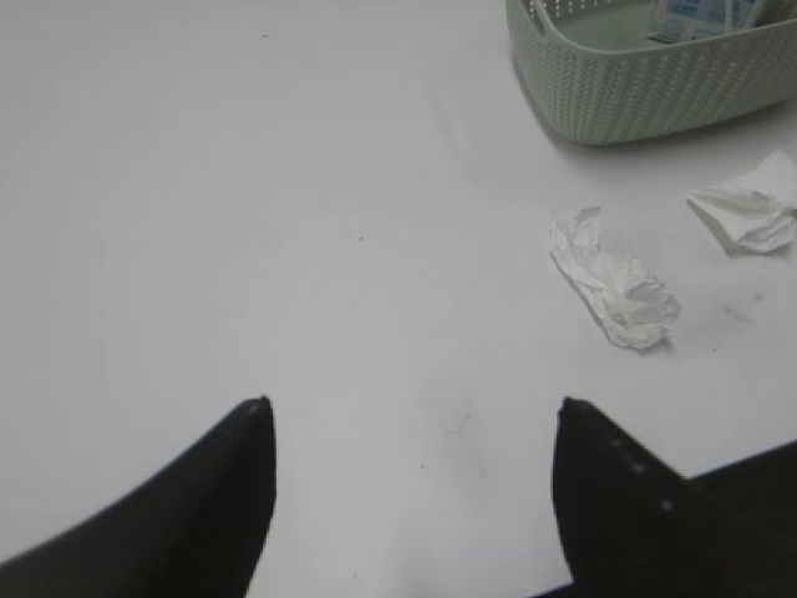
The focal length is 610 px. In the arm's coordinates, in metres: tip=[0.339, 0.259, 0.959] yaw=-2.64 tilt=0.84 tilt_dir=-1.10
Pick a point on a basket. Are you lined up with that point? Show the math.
Basket: at (623, 87)
Going straight down, the gripper lands at: (390, 539)
Gap right in the picture ≈ 0.127 m
Gap up in the picture ≈ 0.235 m
Picture right, in the arm's axes = (cos(yaw), sin(yaw)) = (cos(-2.64), sin(-2.64)) = (-0.877, -0.481)
Picture up, in the arm's axes = (-sin(yaw), cos(yaw)) = (0.481, -0.877)
Move = gap right × picture right + gap up × picture up = 0.127 × (-0.877, -0.481) + 0.235 × (0.481, -0.877) = (0.002, -0.267) m
Target = tip + move = (0.339, 0.259) + (0.002, -0.267) = (0.341, -0.008) m
Distance to move = √(0.002² + (-0.267)²) = 0.267 m
Lined up (within 0.02 m)? 0.267 ≥ 0.02, so no
